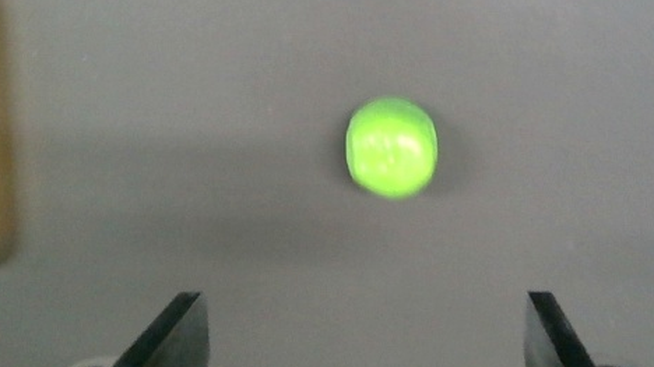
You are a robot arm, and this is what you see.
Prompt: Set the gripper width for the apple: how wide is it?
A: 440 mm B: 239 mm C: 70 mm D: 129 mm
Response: C

